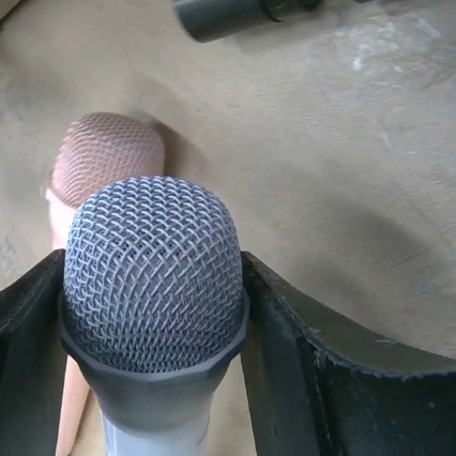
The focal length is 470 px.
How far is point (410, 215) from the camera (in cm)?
13.5
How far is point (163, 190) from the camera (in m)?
0.111
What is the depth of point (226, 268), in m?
0.106
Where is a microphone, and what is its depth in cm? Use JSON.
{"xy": [152, 298], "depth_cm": 9.9}
